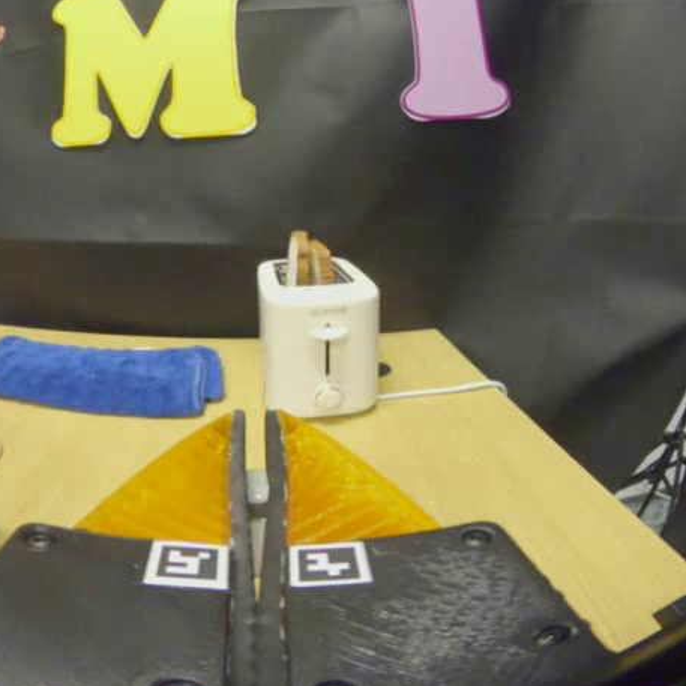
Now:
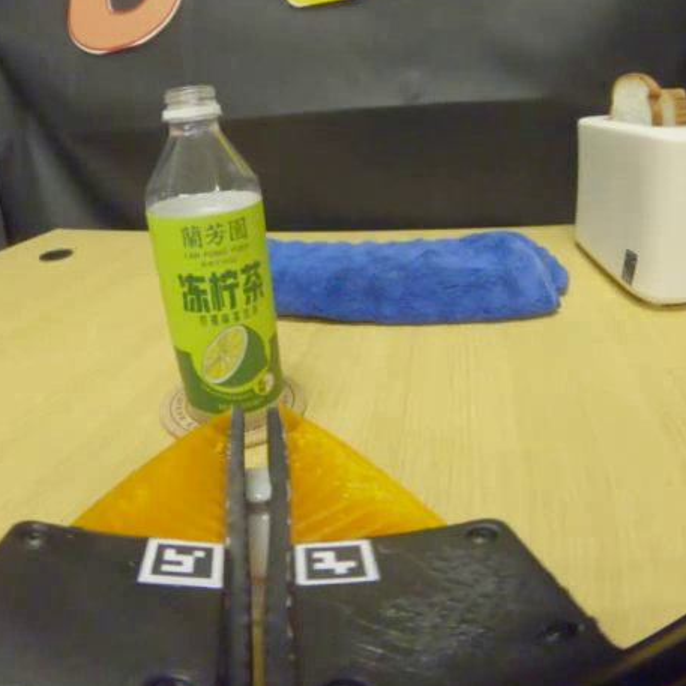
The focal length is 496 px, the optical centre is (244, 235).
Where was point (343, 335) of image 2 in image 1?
[41, 417]
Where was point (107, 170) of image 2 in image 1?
out of view
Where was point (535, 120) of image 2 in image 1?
[235, 258]
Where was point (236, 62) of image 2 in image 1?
[9, 189]
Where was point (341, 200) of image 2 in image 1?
[80, 309]
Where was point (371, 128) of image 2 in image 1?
[101, 254]
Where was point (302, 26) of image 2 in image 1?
[61, 164]
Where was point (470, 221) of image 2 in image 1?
[191, 330]
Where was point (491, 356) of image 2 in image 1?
[126, 448]
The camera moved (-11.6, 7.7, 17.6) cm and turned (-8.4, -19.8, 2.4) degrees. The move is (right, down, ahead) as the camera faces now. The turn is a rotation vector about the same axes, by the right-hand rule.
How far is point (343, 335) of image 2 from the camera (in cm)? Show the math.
Same point in image 1: (41, 417)
Lens distortion: too large to triangulate
Depth ≈ 37.2 cm
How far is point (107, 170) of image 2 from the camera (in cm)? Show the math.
Same point in image 1: out of view, so can't triangulate
Depth ≈ 86.0 cm
